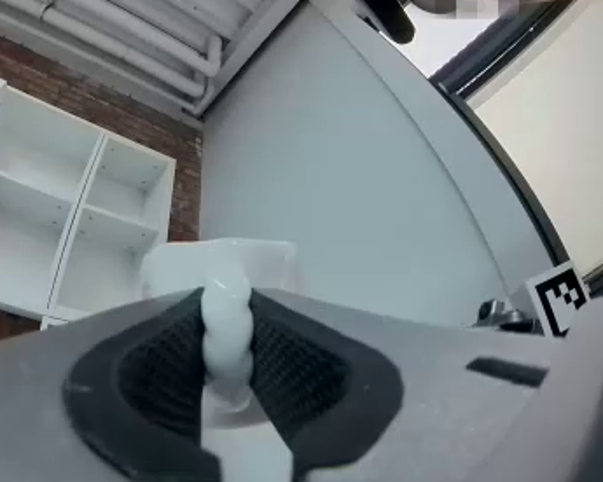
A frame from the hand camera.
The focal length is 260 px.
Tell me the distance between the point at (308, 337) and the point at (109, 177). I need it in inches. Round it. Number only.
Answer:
45
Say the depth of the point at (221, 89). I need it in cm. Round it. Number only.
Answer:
146
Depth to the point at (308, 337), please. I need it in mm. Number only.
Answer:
85
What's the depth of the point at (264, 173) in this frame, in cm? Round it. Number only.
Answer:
107
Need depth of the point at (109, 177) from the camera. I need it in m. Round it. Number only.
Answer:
0.88
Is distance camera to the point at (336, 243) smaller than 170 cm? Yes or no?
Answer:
yes
